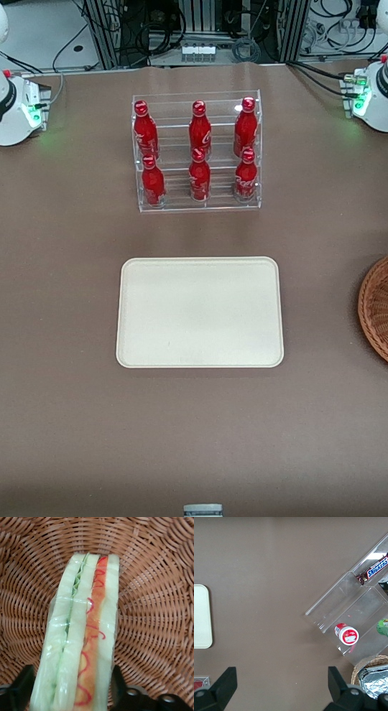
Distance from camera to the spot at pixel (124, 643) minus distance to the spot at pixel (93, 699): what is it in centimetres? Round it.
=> The spot at pixel (124, 643) is farther by 10 cm.
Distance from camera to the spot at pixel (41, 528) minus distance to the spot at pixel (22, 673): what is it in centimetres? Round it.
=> The spot at pixel (41, 528) is farther by 5 cm.
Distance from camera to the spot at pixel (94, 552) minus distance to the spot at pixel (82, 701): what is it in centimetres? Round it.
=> The spot at pixel (94, 552) is farther by 8 cm.
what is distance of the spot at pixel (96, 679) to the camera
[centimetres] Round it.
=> Estimated at 13 cm.
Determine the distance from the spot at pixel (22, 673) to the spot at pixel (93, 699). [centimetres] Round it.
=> About 5 cm.
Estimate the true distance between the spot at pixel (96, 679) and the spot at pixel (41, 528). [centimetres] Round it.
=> Best guess: 16 cm.
